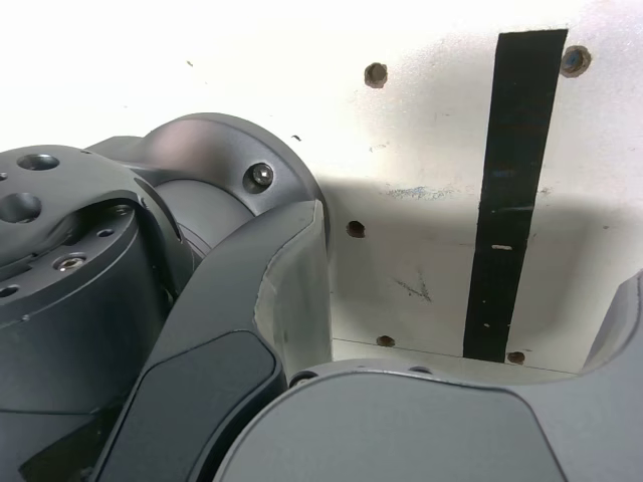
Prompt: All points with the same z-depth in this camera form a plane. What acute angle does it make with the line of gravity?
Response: 54°

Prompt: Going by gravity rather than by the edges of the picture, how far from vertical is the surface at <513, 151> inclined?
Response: 89°

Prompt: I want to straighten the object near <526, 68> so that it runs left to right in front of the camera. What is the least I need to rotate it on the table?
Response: 84°

